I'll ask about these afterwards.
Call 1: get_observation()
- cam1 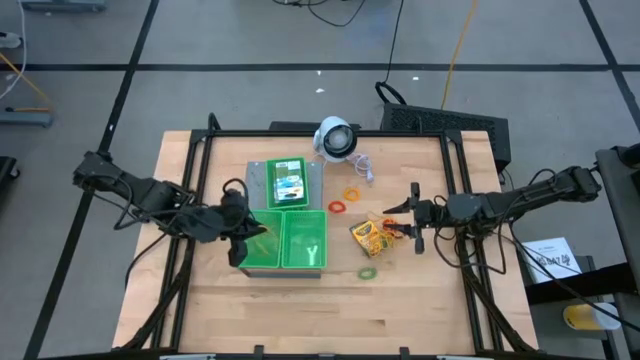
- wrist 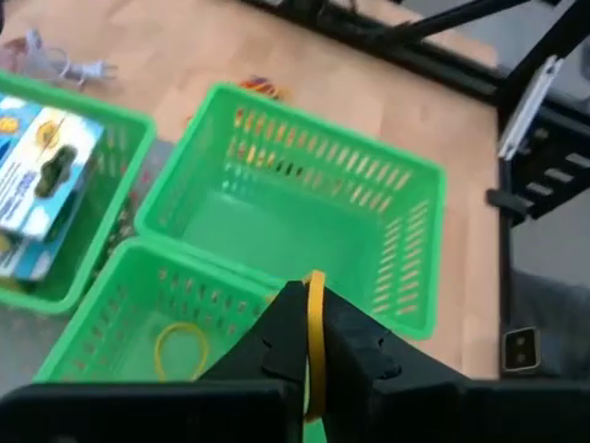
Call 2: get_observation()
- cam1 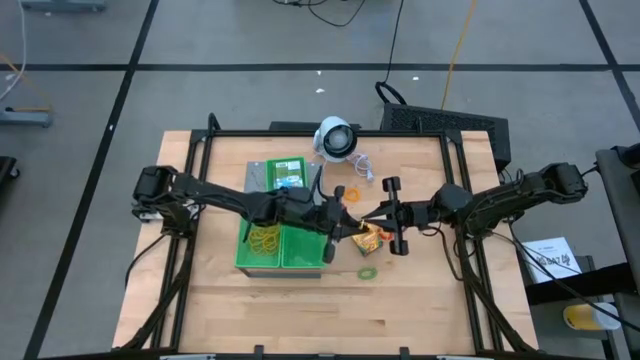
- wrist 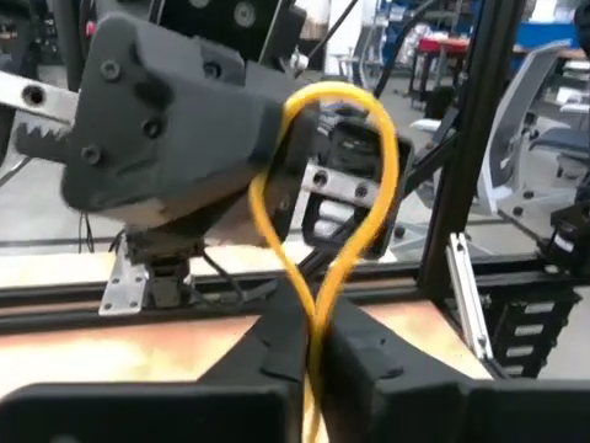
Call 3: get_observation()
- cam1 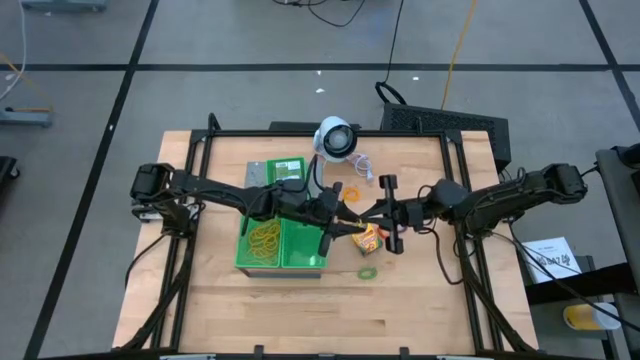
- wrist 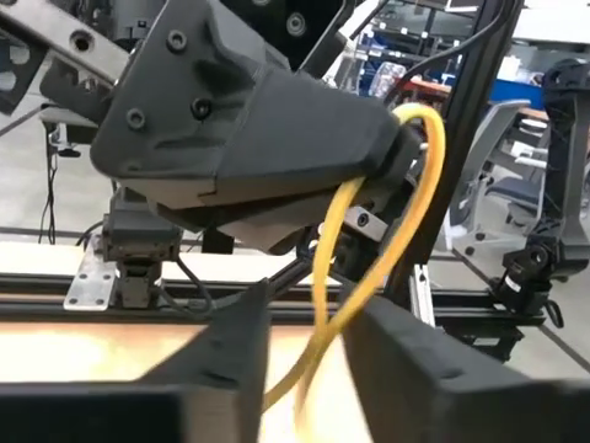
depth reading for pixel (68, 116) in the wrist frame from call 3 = 0.760 m.
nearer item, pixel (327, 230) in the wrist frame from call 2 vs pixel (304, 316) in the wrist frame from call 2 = Pixel (304, 316) in the wrist frame from call 2.
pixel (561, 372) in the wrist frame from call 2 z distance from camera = 1.536 m.
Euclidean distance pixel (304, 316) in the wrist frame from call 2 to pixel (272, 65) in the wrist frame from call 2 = 0.120 m.
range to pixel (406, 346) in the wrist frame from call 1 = 0.070 m.
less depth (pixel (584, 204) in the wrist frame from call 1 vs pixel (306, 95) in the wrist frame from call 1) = Pixel (306, 95) in the wrist frame from call 1.
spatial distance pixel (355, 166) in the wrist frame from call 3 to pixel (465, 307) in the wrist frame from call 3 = 0.651 m.
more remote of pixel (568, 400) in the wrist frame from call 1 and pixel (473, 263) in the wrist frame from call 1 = Pixel (473, 263) in the wrist frame from call 1.
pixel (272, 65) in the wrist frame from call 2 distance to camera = 0.167 m.
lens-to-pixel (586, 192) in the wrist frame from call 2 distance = 0.575 m.
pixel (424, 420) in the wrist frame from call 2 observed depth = 0.043 m.
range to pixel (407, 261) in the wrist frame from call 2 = 0.610 m.
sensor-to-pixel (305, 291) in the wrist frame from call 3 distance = 0.589 m.
